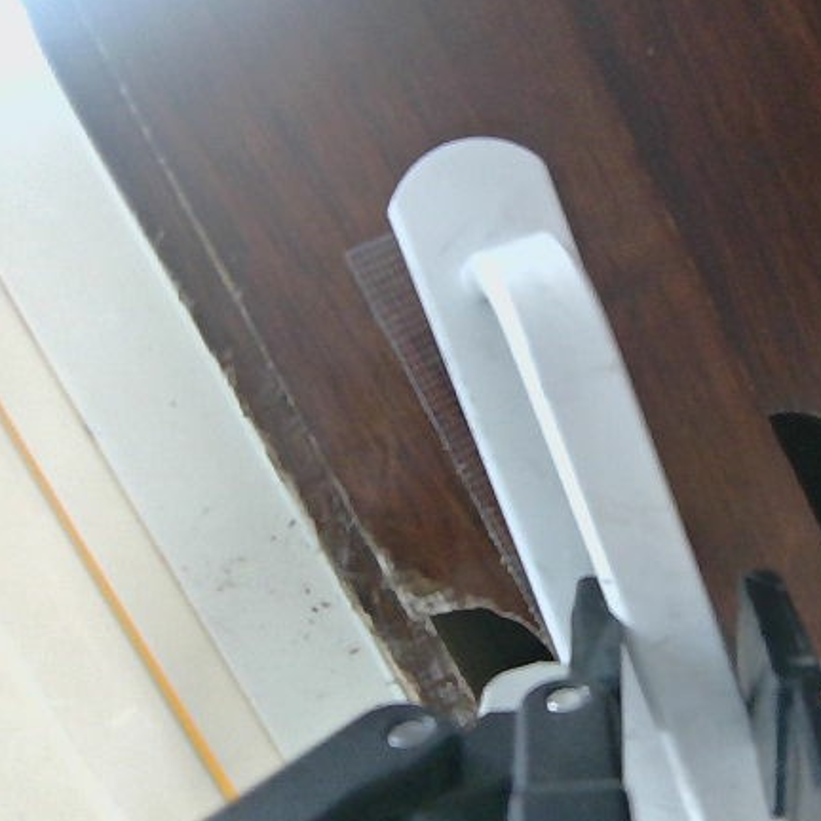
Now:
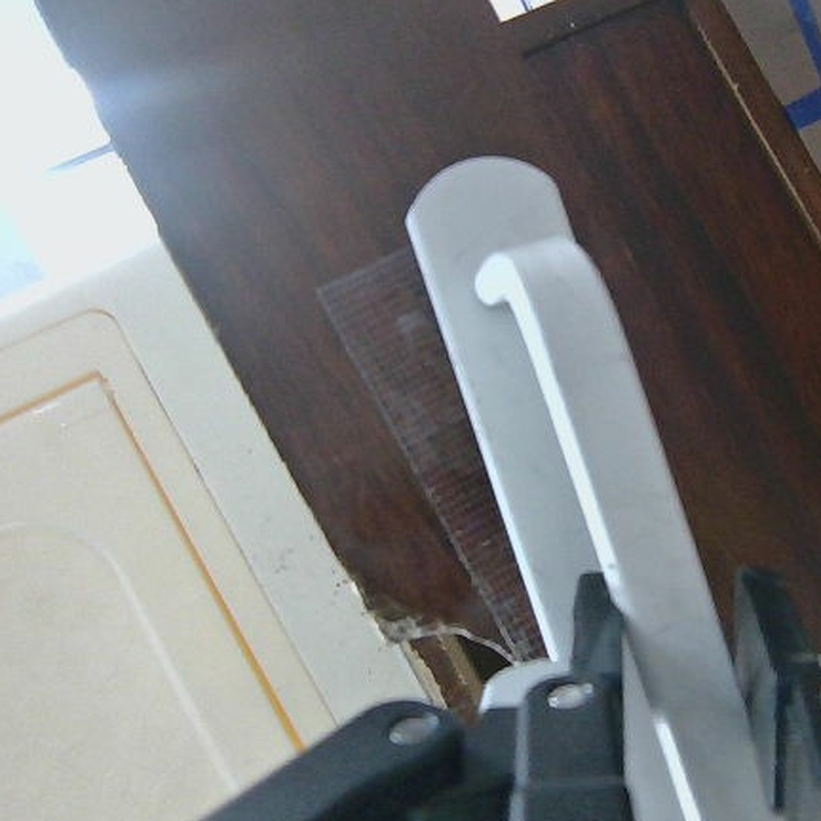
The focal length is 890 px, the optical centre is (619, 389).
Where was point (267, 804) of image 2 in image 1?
on the gripper
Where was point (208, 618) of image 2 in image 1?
[114, 659]
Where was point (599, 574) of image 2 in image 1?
moved
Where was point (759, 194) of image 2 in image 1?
out of view
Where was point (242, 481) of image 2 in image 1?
[161, 453]
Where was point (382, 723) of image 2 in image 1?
on the gripper
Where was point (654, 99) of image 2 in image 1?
out of view
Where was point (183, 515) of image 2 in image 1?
[69, 504]
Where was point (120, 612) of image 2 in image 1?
out of view
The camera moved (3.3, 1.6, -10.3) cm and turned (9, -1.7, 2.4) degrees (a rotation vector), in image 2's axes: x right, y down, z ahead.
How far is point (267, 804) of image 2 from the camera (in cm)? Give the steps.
Same point in image 1: it moves with the camera, so can't triangulate
Depth ~ 9.0 cm
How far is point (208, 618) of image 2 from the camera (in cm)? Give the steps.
Same point in image 1: (114, 659)
Lens distortion: small
Without the rotation = (114, 659) rotated by (-9, 1.7, -2.4) degrees = (132, 837)
Disparity in y = 837 - 618 = 219 px
Pixels from centre = 837 - 389 = 448 px
Depth = (focal length * move down - pixels from centre * move ahead) / disparity = (890 * 1.6 - 448 * (-10.3)) / 219 = (1424 - (-4614.4)) / 219 = 6038.4 / 219 = 27.6 cm
